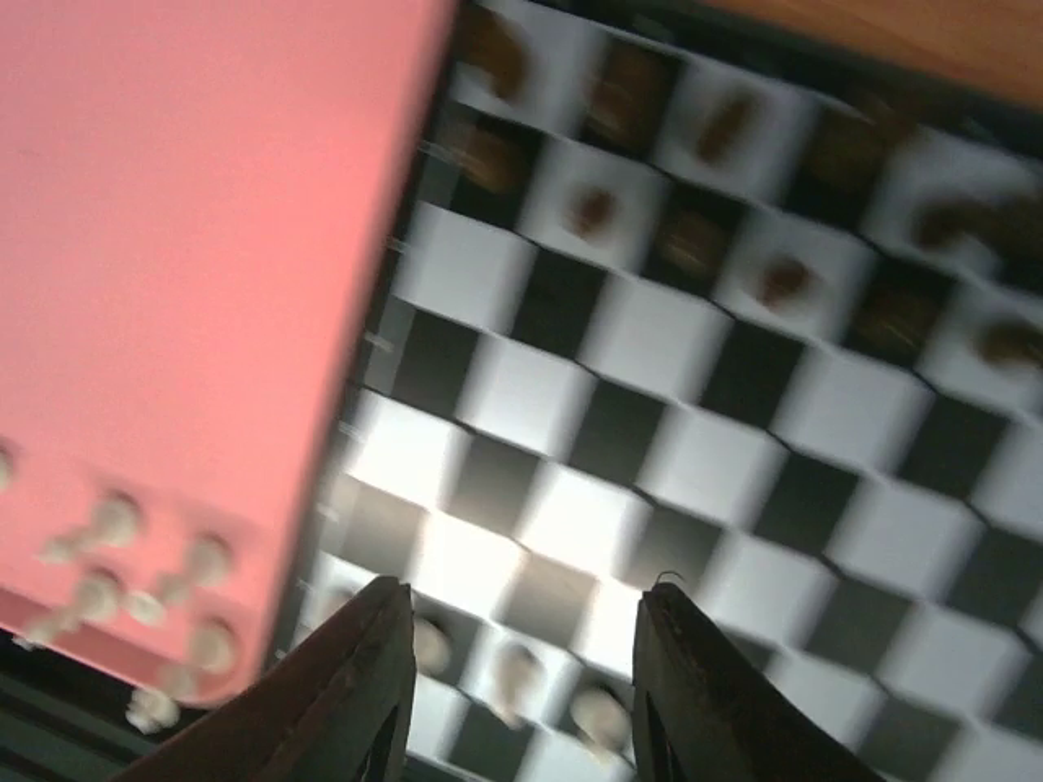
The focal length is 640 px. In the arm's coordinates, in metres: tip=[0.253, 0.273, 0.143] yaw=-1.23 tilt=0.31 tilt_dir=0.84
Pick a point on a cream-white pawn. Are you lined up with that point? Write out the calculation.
Cream-white pawn: at (207, 557)
Spot straight below the gripper: (586, 434)
Error right in the image ≈ -0.149 m
Error up in the image ≈ -0.059 m
Image right, in the arm's axes = (cos(yaw), sin(yaw)) = (cos(-1.23), sin(-1.23)) = (0.334, -0.942)
Image up, in the arm's axes = (-sin(yaw), cos(yaw)) = (0.942, 0.334)
Move = error right × image right + error up × image up = -0.149 × (0.334, -0.942) + (-0.059) × (0.942, 0.334) = (-0.105, 0.121) m
Goal = tip + move = (0.253, 0.273) + (-0.105, 0.121) = (0.148, 0.394) m
Length of the move = √((-0.105)² + 0.121²) = 0.160 m
Lined up (within 0.02 m)? 0.160 ≥ 0.02, so no
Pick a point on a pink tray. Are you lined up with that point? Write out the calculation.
Pink tray: at (204, 155)
Spot straight below the gripper: (586, 434)
Error right in the image ≈ -0.137 m
Error up in the image ≈ 0.092 m
Image right, in the arm's axes = (cos(yaw), sin(yaw)) = (cos(-1.23), sin(-1.23)) = (0.334, -0.942)
Image up, in the arm's axes = (-sin(yaw), cos(yaw)) = (0.942, 0.334)
Move = error right × image right + error up × image up = -0.137 × (0.334, -0.942) + 0.092 × (0.942, 0.334) = (0.041, 0.160) m
Goal = tip + move = (0.253, 0.273) + (0.041, 0.160) = (0.294, 0.433) m
Length of the move = √(0.041² + 0.160²) = 0.165 m
Lined up (within 0.02 m)? 0.165 ≥ 0.02, so no
